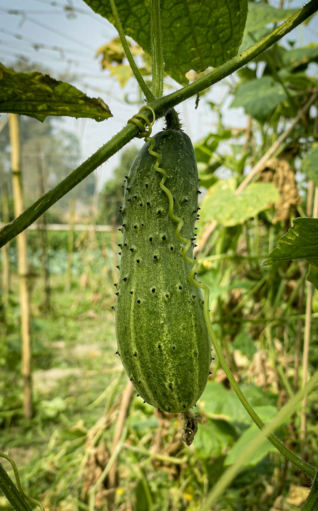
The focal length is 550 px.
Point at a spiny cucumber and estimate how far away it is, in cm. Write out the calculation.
Pixel: (161, 280)
Edge pixels: (157, 133), (163, 409)
Apparent size = √((163 − 157)² + (409 − 133)²) = 276 px
Physical size ≈ 16.8 cm
Depth = focal length × physical size ÷ apparent size = 550 × 16.8 ÷ 276 = 33.5 cm
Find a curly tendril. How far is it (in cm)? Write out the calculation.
Pixel: (168, 193)
Edge pixels: (140, 109), (209, 323)
Apparent size = √((209 − 140)² + (323 − 109)²) = 225 px
Physical size ≈ 13.3 cm
Depth = focal length × physical size ÷ apparent size = 550 × 13.3 ÷ 225 = 32.5 cm
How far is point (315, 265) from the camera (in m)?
0.356
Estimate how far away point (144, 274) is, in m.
0.338
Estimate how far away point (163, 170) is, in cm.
33.3
